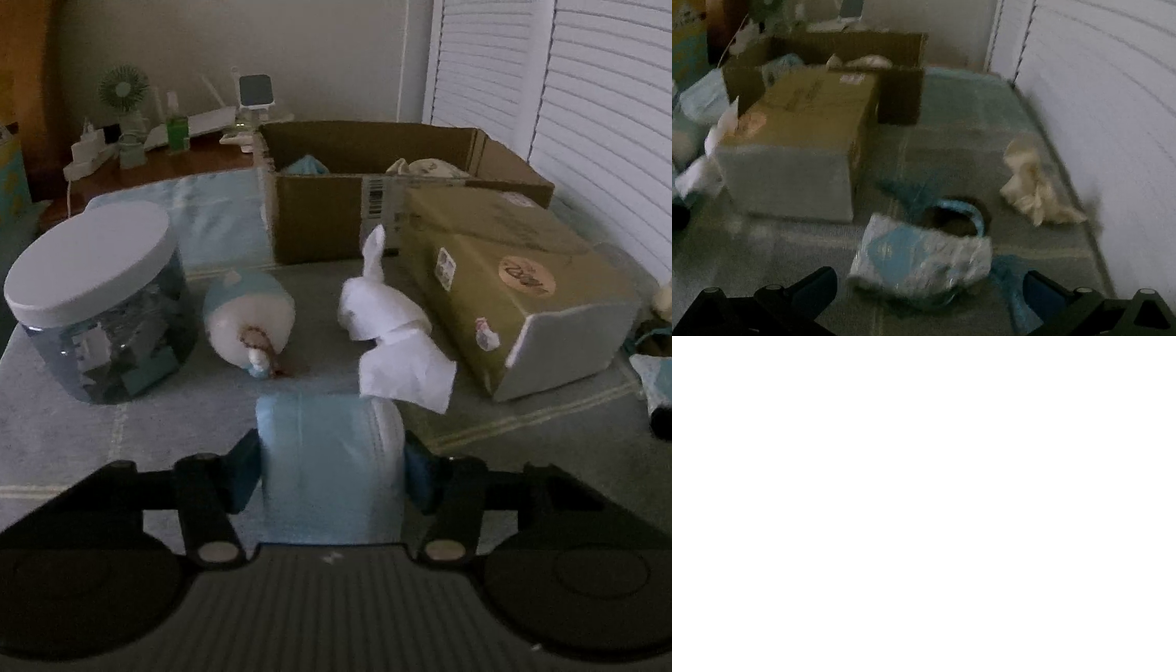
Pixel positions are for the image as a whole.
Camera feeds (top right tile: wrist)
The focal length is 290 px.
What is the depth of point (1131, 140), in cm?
17.7
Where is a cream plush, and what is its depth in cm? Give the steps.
Position in the image: (1034, 183)
Edges: (1011, 206), (1051, 178)
Span in the image = √((1051 − 1011)² + (206 − 178)²) = 49 px
Real span ≈ 3.6 cm
Depth = focal length × real span ÷ span in the image = 290 × 3.6 ÷ 49 = 21.3 cm
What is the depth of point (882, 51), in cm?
34.3
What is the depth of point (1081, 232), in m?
0.208
